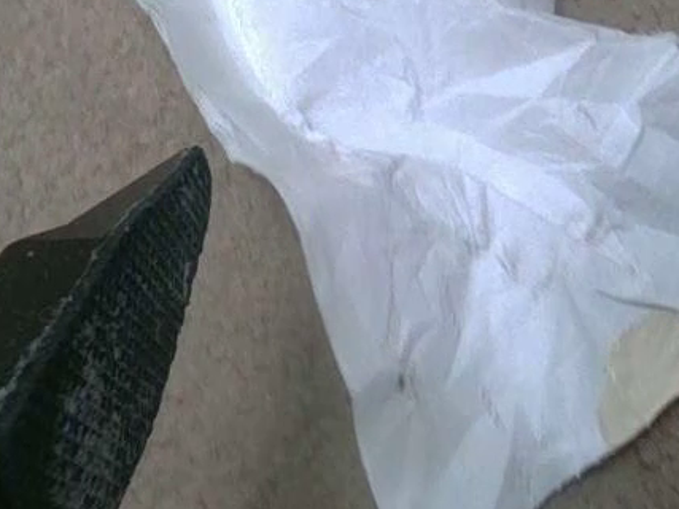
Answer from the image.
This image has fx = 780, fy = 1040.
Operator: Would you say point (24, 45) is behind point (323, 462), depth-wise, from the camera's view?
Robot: Yes
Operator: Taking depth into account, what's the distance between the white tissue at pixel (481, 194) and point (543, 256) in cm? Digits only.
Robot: 1.8
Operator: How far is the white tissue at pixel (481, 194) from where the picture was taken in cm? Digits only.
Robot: 17.7
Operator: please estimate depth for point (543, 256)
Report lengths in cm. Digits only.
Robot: 17.1
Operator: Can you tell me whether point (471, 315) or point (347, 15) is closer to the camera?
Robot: point (471, 315)
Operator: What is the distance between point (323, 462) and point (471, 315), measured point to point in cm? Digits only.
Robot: 3.9
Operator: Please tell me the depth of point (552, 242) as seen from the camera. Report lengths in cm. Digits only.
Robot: 17.1
